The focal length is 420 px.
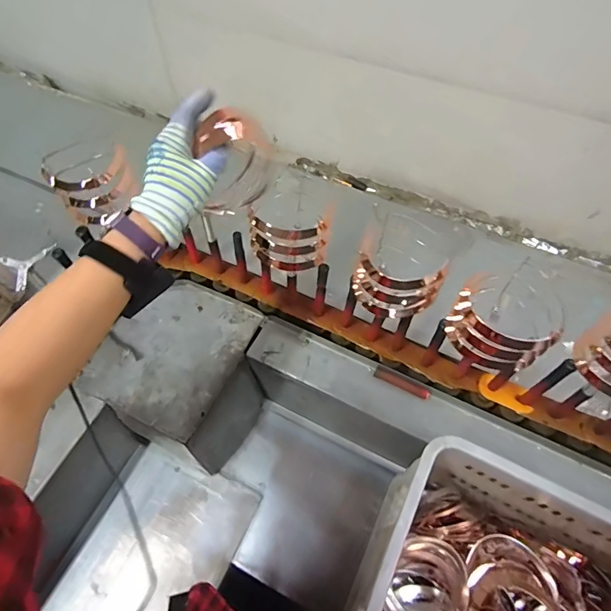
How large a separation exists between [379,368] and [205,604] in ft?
1.386

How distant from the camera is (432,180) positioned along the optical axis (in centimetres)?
89.9

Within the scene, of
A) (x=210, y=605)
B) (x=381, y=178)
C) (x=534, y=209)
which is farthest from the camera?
(x=381, y=178)

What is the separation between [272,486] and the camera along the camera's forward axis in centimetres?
78.9

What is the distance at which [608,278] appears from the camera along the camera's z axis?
0.793 meters

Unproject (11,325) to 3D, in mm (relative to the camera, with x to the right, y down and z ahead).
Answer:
(-249, 17, 348)

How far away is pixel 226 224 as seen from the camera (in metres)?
0.794

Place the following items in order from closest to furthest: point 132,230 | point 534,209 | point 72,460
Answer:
point 132,230, point 72,460, point 534,209

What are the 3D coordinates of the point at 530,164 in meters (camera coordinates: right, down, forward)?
(0.416, -0.262, 0.792)

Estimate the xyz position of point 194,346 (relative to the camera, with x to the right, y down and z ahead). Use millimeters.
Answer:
(-199, 73, 746)

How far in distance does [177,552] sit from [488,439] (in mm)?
568

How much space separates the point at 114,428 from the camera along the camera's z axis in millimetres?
726

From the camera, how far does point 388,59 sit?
0.801 meters

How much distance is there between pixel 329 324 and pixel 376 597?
0.404 meters

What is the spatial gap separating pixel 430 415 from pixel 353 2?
73.6 cm

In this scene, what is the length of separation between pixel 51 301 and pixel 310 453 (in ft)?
1.899

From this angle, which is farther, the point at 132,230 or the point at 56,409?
the point at 56,409

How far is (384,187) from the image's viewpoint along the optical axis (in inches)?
37.69

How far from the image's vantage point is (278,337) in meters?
0.758

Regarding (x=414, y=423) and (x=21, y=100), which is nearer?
(x=414, y=423)

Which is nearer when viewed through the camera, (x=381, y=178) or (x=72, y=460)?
(x=72, y=460)

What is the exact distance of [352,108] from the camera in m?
0.896

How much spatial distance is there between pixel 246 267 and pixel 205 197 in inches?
13.94
